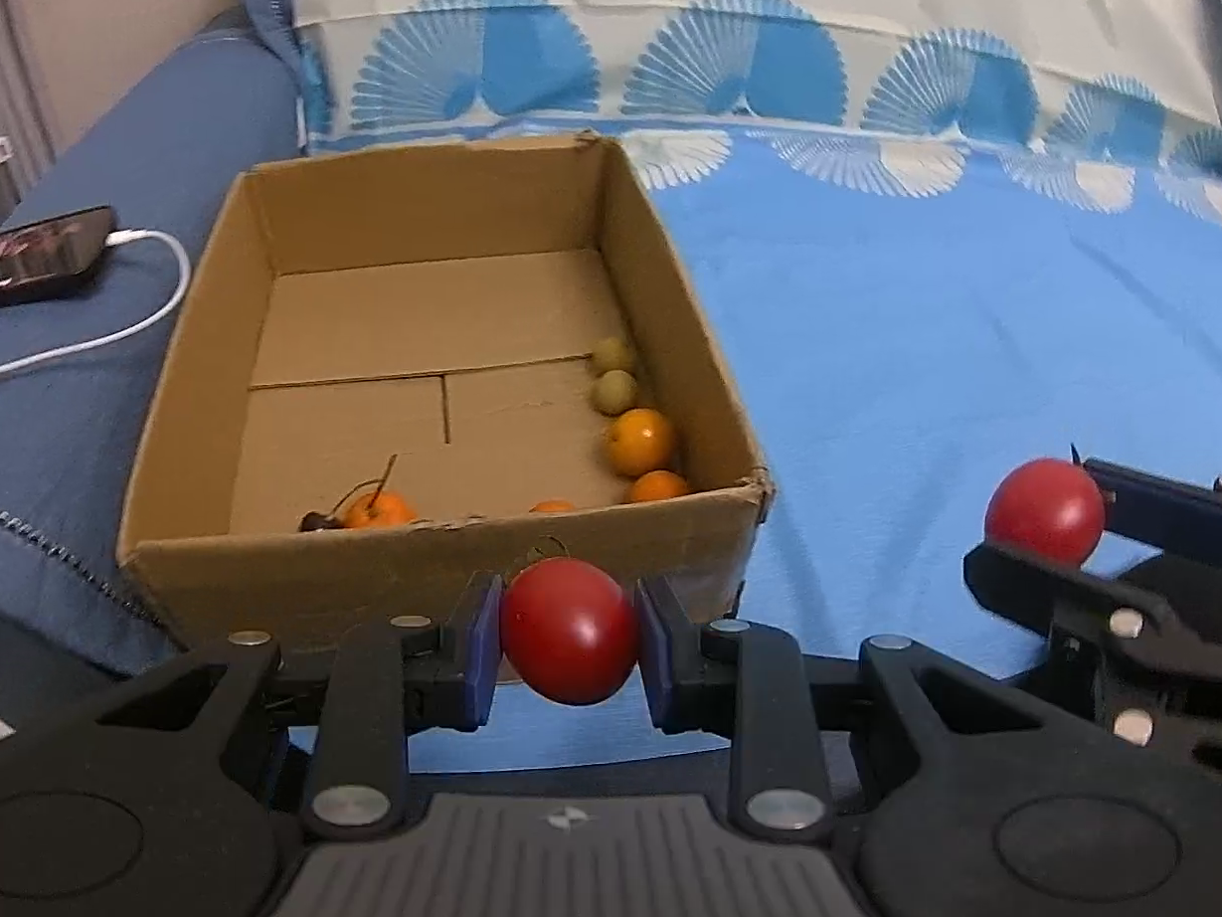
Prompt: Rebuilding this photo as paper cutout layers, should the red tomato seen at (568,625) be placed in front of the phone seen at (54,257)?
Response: yes

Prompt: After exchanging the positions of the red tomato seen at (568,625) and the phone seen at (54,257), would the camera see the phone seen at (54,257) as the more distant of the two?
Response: no

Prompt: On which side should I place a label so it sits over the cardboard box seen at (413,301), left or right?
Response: left

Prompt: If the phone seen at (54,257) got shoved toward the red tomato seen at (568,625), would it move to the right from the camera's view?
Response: yes

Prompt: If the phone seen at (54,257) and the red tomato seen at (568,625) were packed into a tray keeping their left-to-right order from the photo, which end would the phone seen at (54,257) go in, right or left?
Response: left

